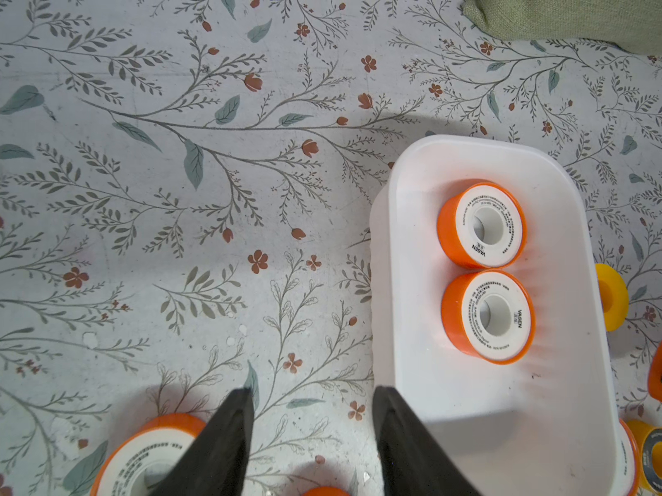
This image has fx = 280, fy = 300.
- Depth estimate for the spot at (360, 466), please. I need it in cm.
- 21.5 cm.
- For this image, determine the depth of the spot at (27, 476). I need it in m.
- Estimated at 0.169 m.
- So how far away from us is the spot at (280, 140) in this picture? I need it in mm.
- 240 mm or so.
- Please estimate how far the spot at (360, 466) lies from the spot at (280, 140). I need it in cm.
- Estimated: 25.4 cm.
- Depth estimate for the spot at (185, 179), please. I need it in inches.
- Looks like 8.5 in.
